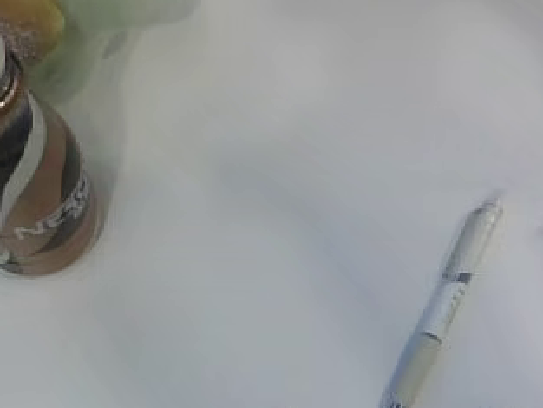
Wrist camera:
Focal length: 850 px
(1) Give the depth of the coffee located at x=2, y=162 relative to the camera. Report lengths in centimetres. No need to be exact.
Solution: 33 centimetres.
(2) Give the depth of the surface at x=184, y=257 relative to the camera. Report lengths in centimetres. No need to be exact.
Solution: 44 centimetres.
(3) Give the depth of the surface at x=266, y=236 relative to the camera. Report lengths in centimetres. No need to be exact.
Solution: 45 centimetres.
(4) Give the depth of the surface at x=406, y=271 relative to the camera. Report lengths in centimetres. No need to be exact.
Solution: 44 centimetres.
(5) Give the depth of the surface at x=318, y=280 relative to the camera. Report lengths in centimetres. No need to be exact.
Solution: 44 centimetres.
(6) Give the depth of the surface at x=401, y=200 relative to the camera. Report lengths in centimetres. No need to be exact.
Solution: 46 centimetres.
